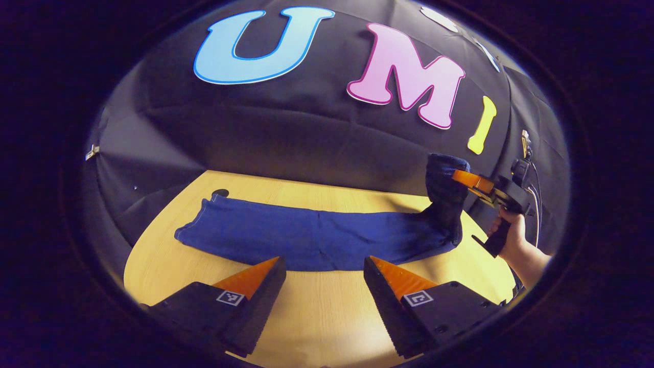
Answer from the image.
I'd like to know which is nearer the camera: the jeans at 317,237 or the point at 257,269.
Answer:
point at 257,269
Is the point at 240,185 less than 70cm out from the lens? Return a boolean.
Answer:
true
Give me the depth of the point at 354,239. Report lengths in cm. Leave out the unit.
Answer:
35.3
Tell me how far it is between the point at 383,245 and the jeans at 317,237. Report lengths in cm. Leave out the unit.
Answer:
16.0
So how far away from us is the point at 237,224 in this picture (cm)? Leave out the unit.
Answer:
32.6
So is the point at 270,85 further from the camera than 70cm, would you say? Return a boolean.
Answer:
false
